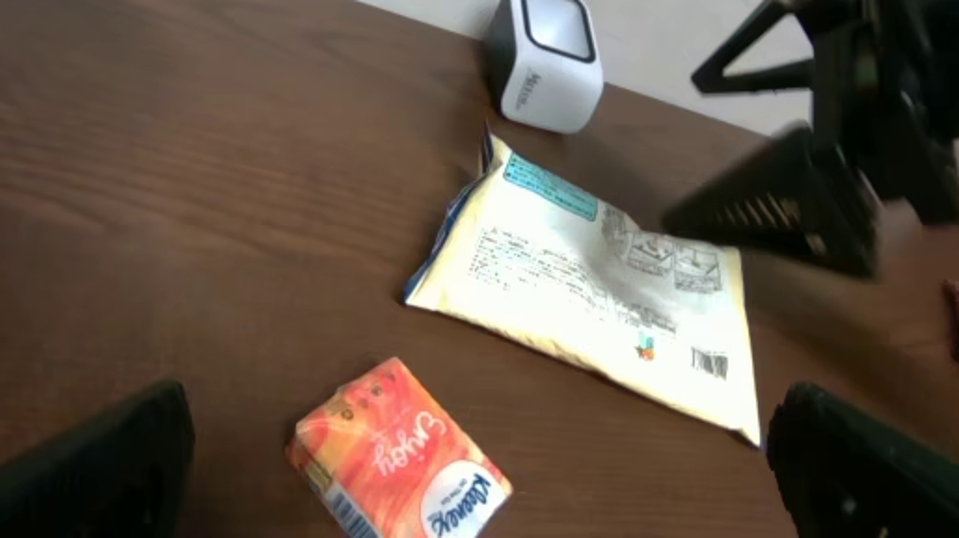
[request] How far should the end effector advance along its axis to be level with the flat packet seen at (585, 287)?
[reply] around 22.7 centimeters
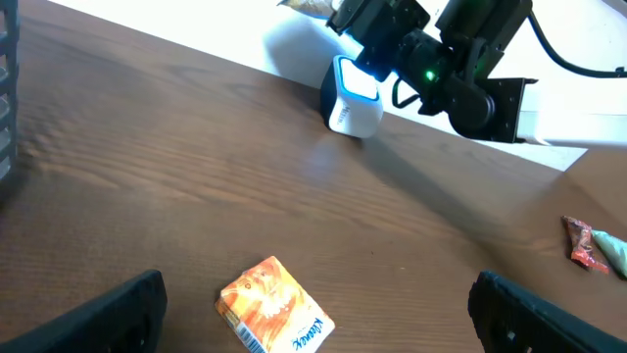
[request] How far should the end effector advance along its axis to be level with the scanner seen at (351, 96)?
[reply] around 41.3 centimeters
